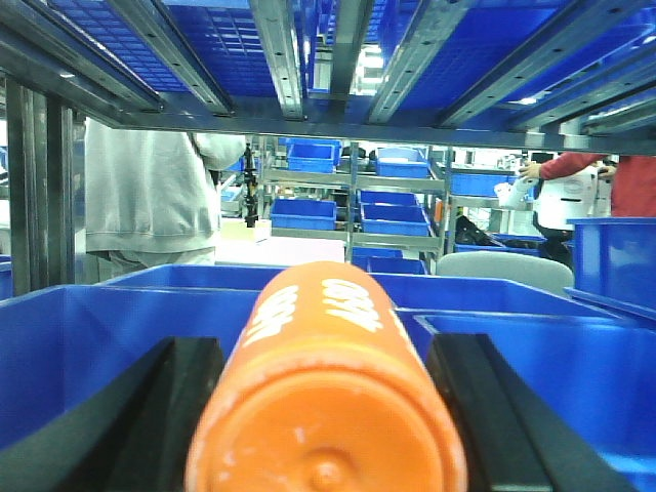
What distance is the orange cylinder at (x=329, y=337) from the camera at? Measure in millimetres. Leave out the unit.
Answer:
98
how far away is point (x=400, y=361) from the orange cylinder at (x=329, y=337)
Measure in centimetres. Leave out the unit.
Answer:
1.4
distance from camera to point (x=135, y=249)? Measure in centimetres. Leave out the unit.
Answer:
150.5
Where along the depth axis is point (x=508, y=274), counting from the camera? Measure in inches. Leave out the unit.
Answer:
61.8
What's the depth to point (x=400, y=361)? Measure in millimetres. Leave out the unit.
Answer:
93
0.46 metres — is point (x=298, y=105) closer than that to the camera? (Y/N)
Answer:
N
